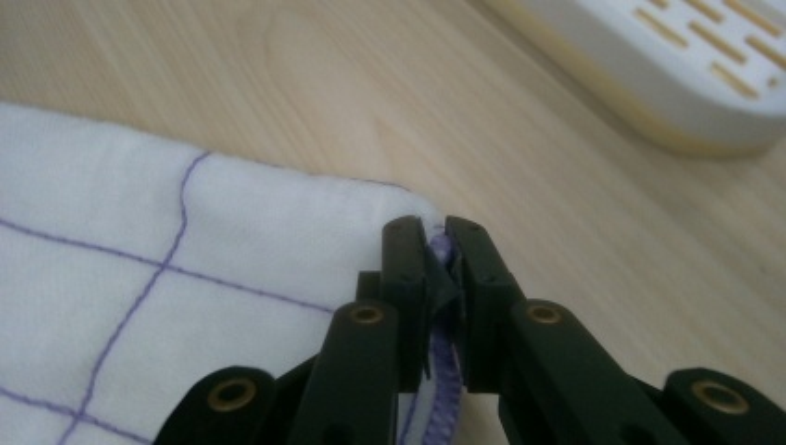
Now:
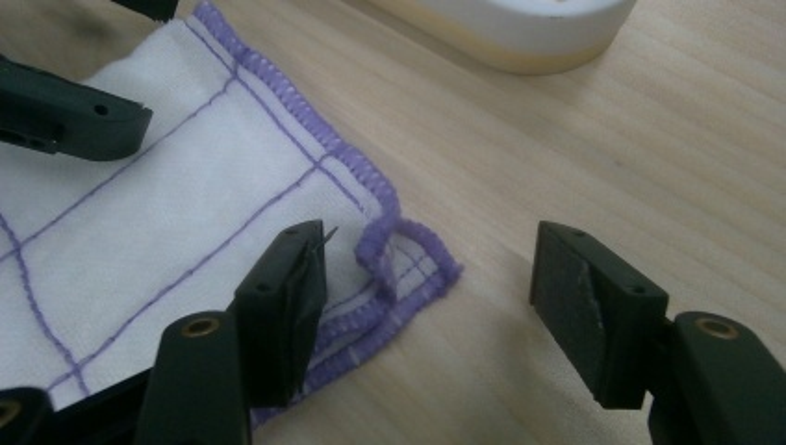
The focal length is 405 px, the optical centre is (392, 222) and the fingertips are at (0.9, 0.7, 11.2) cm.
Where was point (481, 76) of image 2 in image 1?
[632, 146]
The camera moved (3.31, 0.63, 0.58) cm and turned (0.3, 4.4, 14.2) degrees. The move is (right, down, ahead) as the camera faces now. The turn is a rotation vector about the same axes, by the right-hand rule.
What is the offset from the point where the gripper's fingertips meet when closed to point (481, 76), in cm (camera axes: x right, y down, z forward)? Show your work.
Match in image 1: (632, 146)
Lens distortion: small
With the camera's turn undone = (632, 146) rotated by (-0.3, -4.4, -14.2) degrees = (568, 101)
Disparity in x = 568 - 481 = 87 px
Pixels from centre = 568 - 392 = 176 px
Depth = (focal length × move right - pixels from centre × move ahead) / disparity = (405 × 3.31 - 176 × 0.58) / 87 = (1340.55 - 102.08) / 87 = 1238.47 / 87 = 14.2 cm
Right of the camera = (x - centre x) × depth / focal length = (481 - 392) × 14.2 / 405 = 3.1 cm
Down from the camera = (y - centre y) × depth / focal length = (76 - 222) × 14.2 / 405 = -5.1 cm
From the fingertips = (right, down, depth) - fingertips = (3.1, -5.1, 14.2) - (0.9, 0.7, 11.2) = (2.2, -5.8, 3.0) cm
Between the fingers? no
